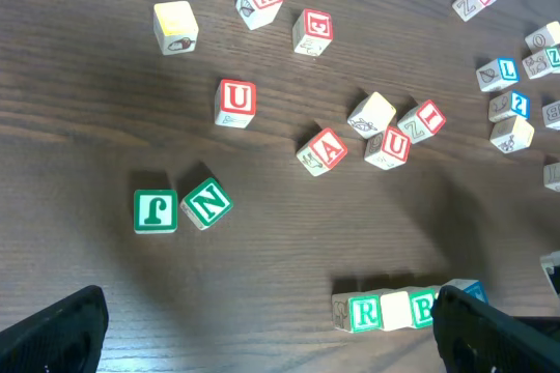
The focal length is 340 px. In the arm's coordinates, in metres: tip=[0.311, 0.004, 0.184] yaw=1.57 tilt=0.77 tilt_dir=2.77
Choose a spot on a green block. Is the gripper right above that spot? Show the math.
Green block: at (155, 202)
Spot straight below the gripper: (186, 283)
Gap right in the image ~ -0.030 m
Gap up in the image ~ 0.058 m
Image right, in the arm's axes = (cos(yaw), sin(yaw)) = (cos(1.57), sin(1.57)) = (0.001, 1.000)
Image up, in the arm's axes = (-sin(yaw), cos(yaw)) = (-1.000, 0.001)
Move = gap right * image right + gap up * image up = -0.030 * (0.001, 1.000) + 0.058 * (-1.000, 0.001) = (-0.058, -0.030) m
Goal = tip + move = (0.311, 0.004) + (-0.058, -0.030) = (0.253, -0.026) m
Length of the move = sqrt((-0.058)**2 + (-0.030)**2) = 0.065 m
Lined up (within 0.02 m)? 0.065 >= 0.02, so no
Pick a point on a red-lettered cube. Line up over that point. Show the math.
Red-lettered cube: at (235, 99)
Spot straight below the gripper: (186, 283)
Gap right in the image ~ 0.027 m
Gap up in the image ~ 0.151 m
Image right, in the arm's axes = (cos(yaw), sin(yaw)) = (cos(1.57), sin(1.57)) = (0.001, 1.000)
Image up, in the arm's axes = (-sin(yaw), cos(yaw)) = (-1.000, 0.001)
Move = gap right * image right + gap up * image up = 0.027 * (0.001, 1.000) + 0.151 * (-1.000, 0.001) = (-0.151, 0.027) m
Goal = tip + move = (0.311, 0.004) + (-0.151, 0.027) = (0.160, 0.031) m
Length of the move = sqrt((-0.151)**2 + 0.027**2) = 0.153 m
Already lined up (within 0.02 m)? 0.153 >= 0.02, so no
